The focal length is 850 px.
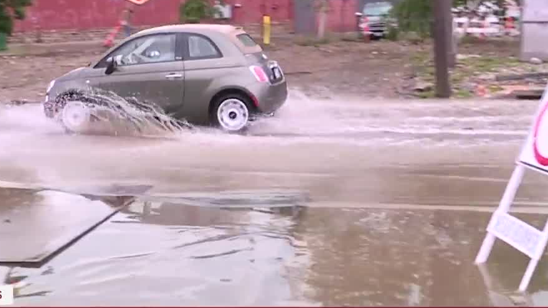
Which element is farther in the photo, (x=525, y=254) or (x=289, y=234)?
(x=289, y=234)

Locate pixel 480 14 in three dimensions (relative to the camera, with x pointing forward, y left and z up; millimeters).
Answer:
(29560, -7068, 4802)

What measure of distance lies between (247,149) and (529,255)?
5.70m

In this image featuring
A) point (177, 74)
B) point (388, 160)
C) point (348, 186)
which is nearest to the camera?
point (348, 186)

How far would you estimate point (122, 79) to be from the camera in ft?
39.2

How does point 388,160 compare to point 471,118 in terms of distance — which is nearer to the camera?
point 388,160

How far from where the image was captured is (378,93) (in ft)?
55.4

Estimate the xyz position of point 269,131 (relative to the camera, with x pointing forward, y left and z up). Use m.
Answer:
(12.60, 0.07, 0.33)

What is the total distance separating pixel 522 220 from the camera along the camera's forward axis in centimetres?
712

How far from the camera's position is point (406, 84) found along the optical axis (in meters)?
17.9

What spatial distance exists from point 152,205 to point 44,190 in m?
1.28

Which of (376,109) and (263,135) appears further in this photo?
(376,109)

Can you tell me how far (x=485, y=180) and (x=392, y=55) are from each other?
50.4 feet

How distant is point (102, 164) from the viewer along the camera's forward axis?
9.81 meters

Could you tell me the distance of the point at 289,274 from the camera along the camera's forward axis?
18.8 feet

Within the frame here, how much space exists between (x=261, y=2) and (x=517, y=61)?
20.1 m

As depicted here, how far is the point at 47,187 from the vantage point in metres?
8.49

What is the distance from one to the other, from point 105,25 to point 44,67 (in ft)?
59.6

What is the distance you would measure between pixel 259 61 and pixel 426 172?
3703 millimetres

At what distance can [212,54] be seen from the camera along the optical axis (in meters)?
12.0

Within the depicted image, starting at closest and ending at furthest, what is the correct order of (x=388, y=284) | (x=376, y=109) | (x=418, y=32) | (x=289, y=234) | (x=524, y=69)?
(x=388, y=284), (x=289, y=234), (x=376, y=109), (x=524, y=69), (x=418, y=32)

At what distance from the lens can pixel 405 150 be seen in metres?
10.8

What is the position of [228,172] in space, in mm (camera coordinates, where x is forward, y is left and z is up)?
(9320, 505, -206)
